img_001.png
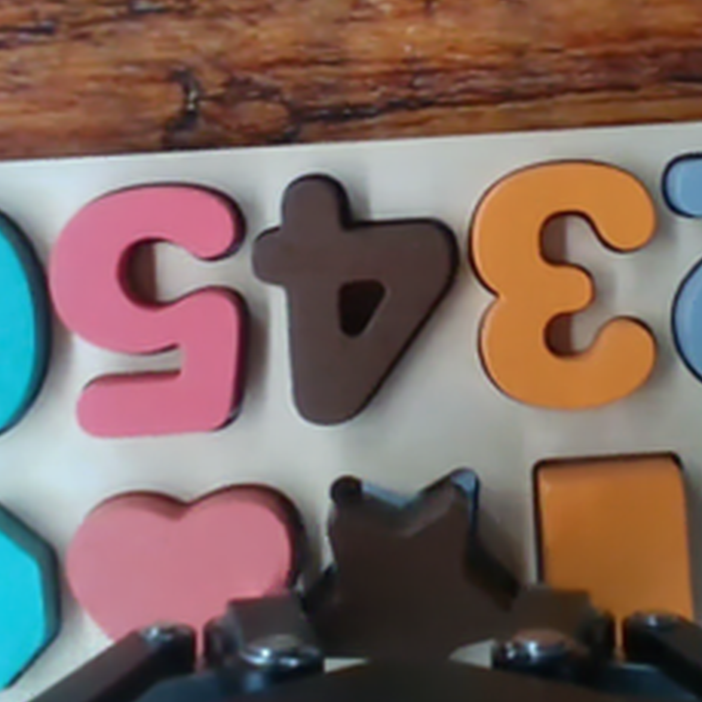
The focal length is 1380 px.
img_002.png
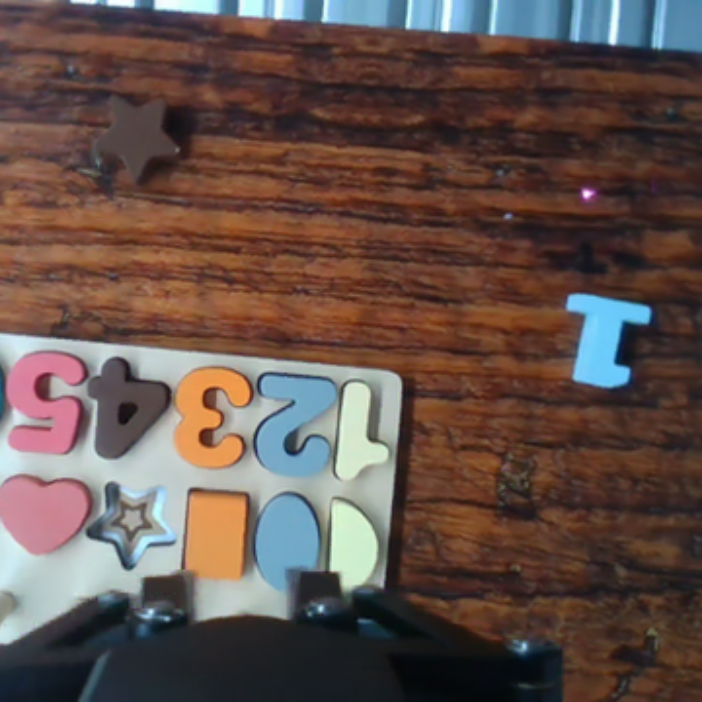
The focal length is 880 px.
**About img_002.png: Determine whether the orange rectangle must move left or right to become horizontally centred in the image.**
Right.

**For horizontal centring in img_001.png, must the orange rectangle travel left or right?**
Left.

